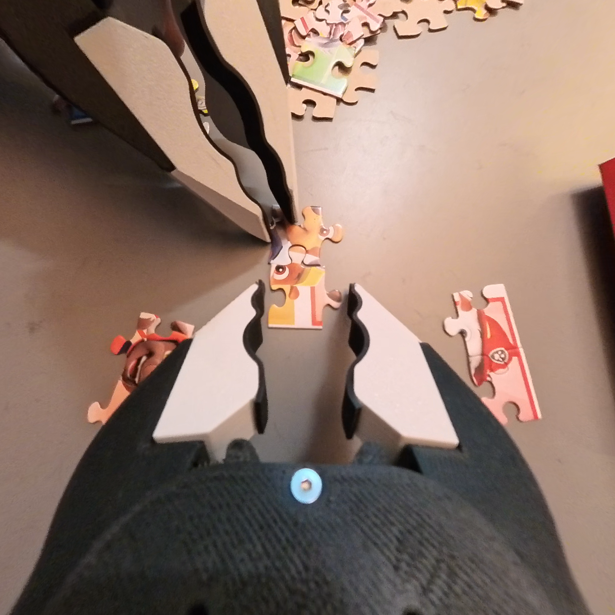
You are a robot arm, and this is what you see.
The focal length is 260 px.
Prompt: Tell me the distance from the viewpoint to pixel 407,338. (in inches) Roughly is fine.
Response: 4

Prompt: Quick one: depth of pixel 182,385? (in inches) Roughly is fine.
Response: 3

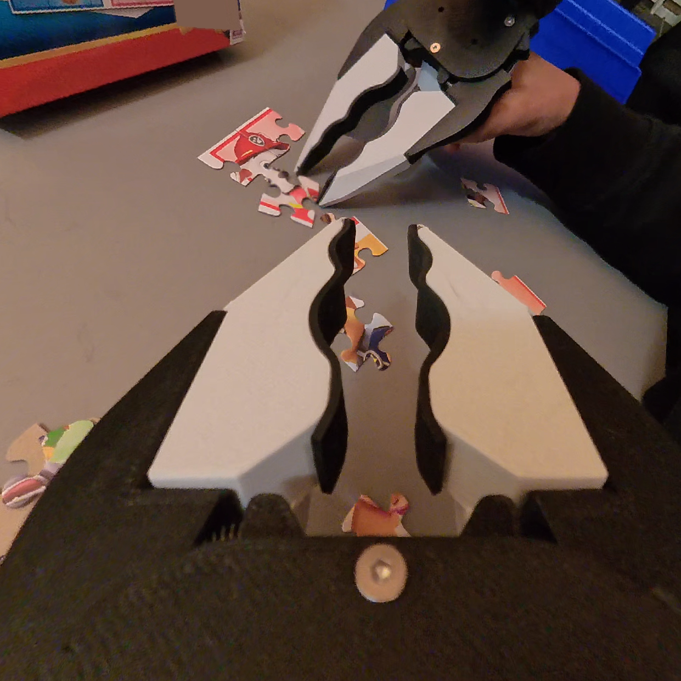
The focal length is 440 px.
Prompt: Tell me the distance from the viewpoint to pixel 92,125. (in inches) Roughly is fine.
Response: 10

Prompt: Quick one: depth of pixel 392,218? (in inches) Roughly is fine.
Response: 12

